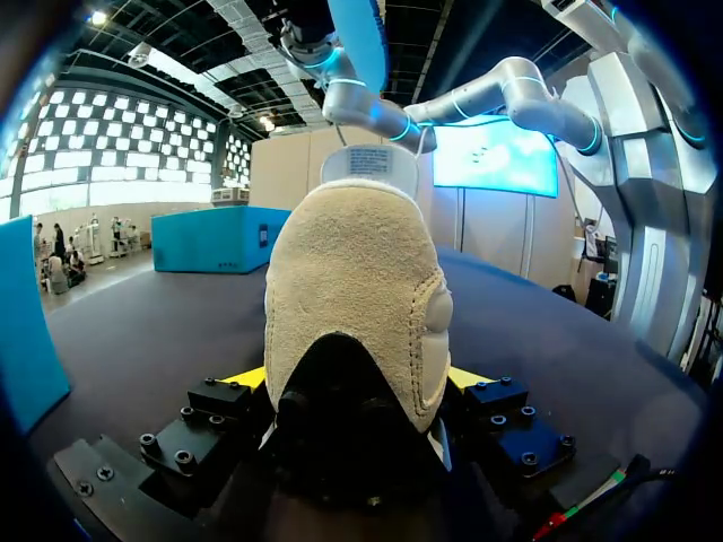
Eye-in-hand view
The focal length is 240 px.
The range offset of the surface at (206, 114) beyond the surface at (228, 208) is 14.2 feet.
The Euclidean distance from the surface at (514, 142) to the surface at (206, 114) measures 25.2 feet.
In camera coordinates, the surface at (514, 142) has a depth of 4.4 feet.
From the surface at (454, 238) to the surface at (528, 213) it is 3.1 feet.
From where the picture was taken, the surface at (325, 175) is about 0.6 feet away.
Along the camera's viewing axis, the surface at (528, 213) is 6.7 feet out.
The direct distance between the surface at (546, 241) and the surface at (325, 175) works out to 9.4 feet.
